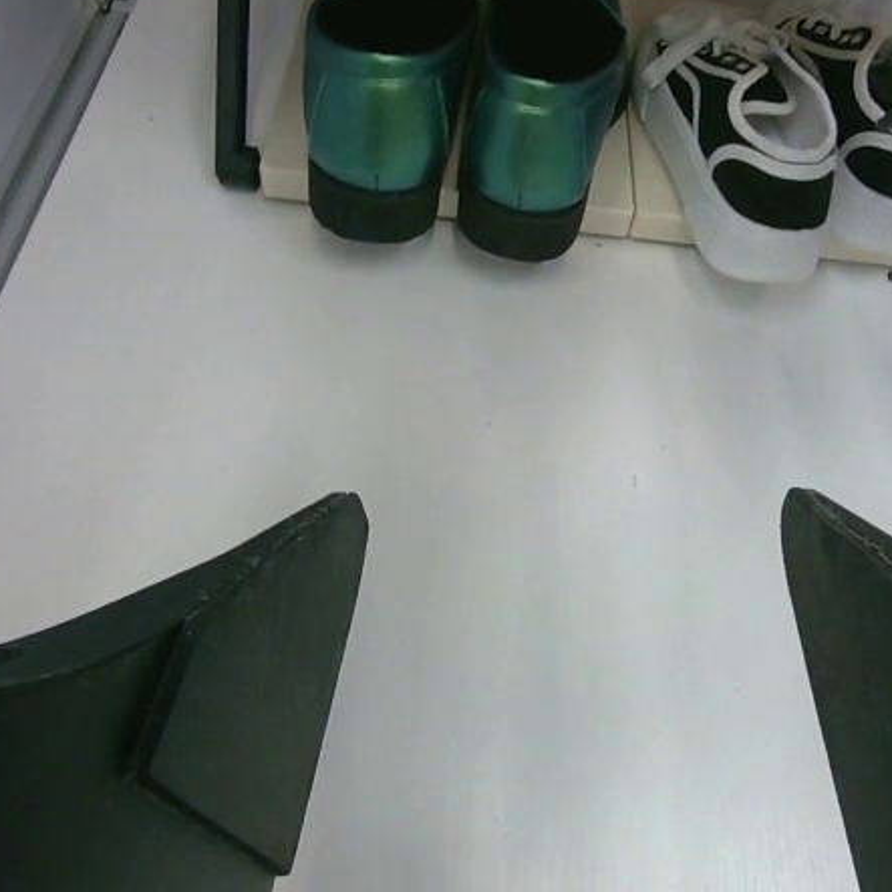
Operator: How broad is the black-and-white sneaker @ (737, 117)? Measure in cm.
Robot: 9.8 cm
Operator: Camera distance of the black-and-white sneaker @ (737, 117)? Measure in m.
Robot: 0.434 m
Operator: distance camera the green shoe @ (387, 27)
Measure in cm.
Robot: 42.7 cm
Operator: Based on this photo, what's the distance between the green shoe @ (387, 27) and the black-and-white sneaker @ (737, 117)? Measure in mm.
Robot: 198 mm
